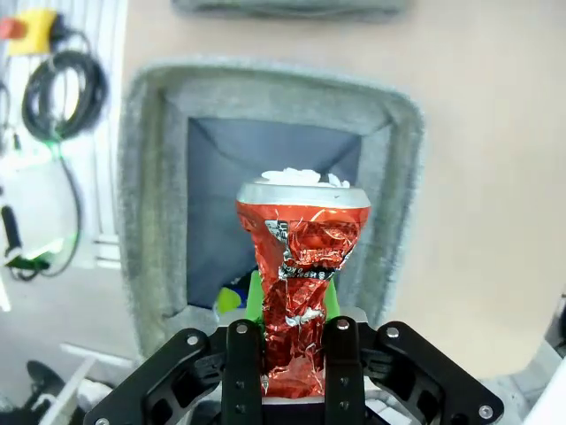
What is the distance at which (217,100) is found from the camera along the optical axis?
272mm

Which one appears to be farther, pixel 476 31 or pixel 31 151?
pixel 31 151

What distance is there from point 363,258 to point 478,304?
18.2cm

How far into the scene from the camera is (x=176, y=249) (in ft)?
1.047

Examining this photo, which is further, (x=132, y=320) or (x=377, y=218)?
(x=377, y=218)

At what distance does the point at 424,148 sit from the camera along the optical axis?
0.210 m

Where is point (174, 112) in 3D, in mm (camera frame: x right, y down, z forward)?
(-100, -98, 274)

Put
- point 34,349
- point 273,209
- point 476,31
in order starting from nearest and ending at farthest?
point 273,209 → point 476,31 → point 34,349

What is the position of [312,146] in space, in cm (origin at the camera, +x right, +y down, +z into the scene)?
(2.6, -6.6, 29.0)

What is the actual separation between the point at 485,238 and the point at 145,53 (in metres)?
0.413

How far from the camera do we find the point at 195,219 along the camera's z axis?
312mm

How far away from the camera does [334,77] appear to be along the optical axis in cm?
19.8

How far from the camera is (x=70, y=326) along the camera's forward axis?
131.2 cm

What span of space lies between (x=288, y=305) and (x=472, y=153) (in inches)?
11.19

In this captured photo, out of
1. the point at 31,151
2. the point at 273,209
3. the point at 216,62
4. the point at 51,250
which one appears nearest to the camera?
the point at 273,209

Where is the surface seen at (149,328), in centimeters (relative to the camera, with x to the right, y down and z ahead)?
(-13.7, 11.2, 29.9)

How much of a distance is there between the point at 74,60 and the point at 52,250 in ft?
1.041

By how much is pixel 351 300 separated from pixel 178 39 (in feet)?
1.037

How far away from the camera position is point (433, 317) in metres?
0.352

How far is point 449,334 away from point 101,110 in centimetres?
58.0

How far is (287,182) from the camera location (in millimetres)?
111

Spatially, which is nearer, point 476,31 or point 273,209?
point 273,209

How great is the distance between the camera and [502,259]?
328 millimetres
